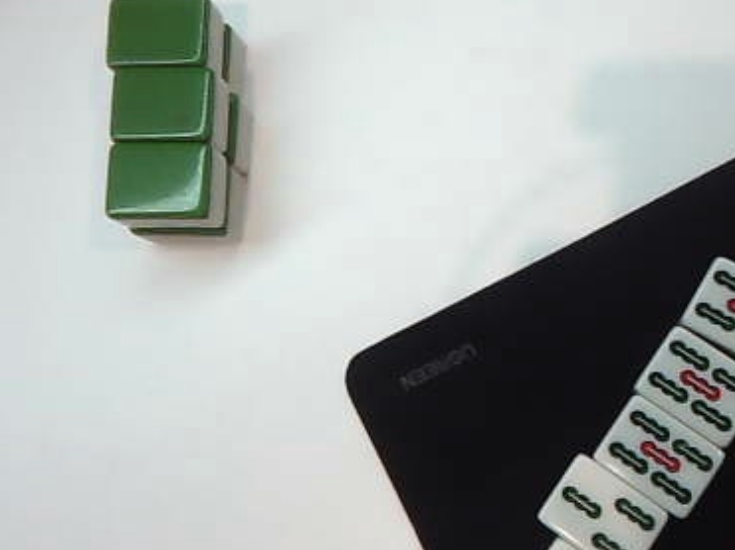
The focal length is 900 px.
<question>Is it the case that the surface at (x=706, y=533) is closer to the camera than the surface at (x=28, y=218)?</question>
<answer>Yes.</answer>
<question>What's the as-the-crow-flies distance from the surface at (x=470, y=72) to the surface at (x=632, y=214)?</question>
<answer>103 millimeters.</answer>
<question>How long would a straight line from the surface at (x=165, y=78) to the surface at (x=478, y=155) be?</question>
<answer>140 millimeters.</answer>
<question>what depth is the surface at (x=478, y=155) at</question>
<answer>415 millimeters.</answer>
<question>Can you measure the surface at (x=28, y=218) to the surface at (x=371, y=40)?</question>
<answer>185 millimeters.</answer>
